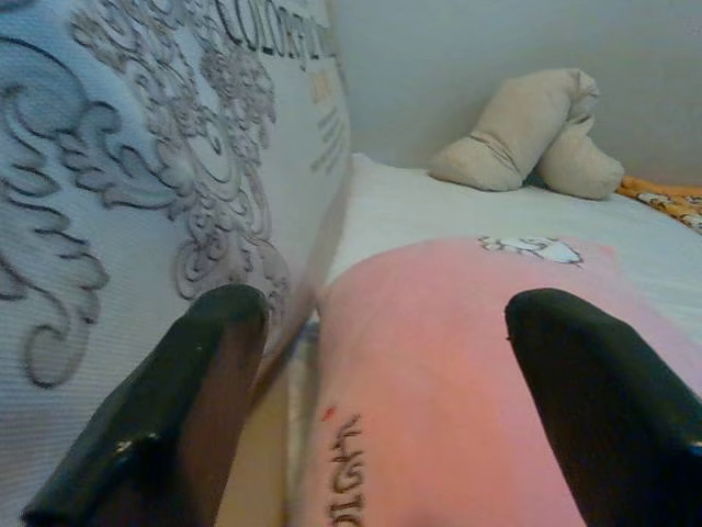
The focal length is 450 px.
Operator: Report the depth value at the point at (x=439, y=468). No need to be exact.
Robot: 166 mm
Operator: Which has the lower depth value, the point at (x=608, y=365) or the point at (x=391, y=208)?
Robot: the point at (x=608, y=365)
Operator: What depth does the camera see the point at (x=289, y=18) at? No need to be exact.
Robot: 514 mm
Operator: does the point at (x=589, y=147) exceed 810 mm in distance from the camera
(Y/N)
Robot: Y
Operator: In terms of distance to the camera, which is greater: the point at (x=176, y=141) or the point at (x=13, y=121)?
Robot: the point at (x=176, y=141)
